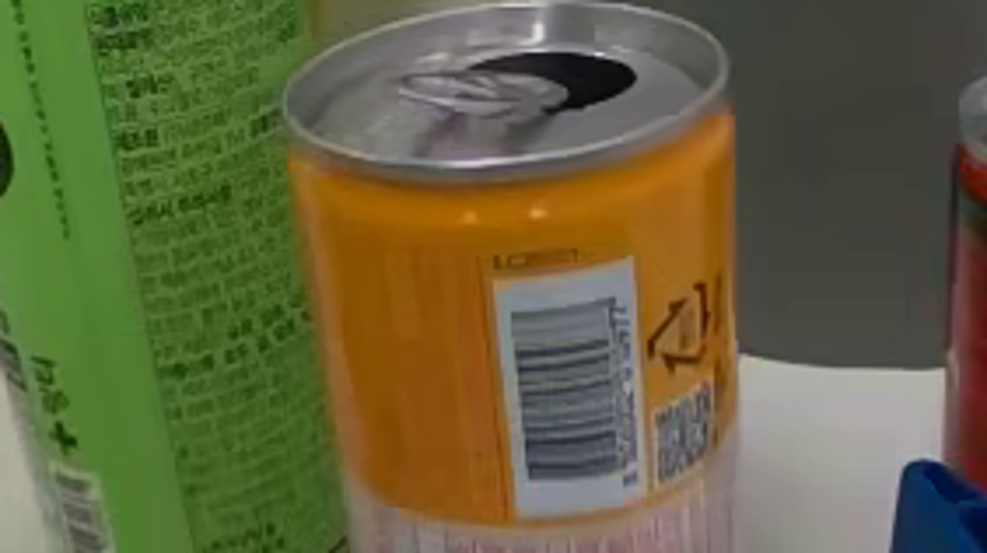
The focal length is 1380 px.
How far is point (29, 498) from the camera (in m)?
0.32
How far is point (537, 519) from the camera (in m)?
0.15
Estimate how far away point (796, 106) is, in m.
0.30
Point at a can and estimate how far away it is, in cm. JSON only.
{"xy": [523, 281], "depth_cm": 14.2}
